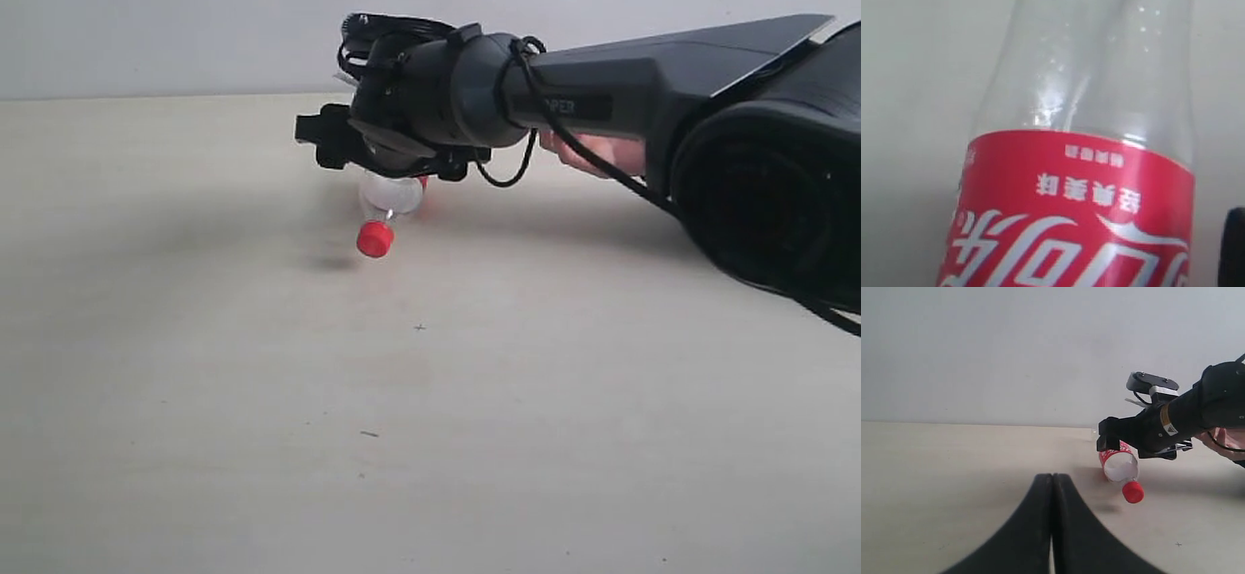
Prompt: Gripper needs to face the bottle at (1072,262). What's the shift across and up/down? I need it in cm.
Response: It needs 0.6 cm to the right and 0.2 cm down.

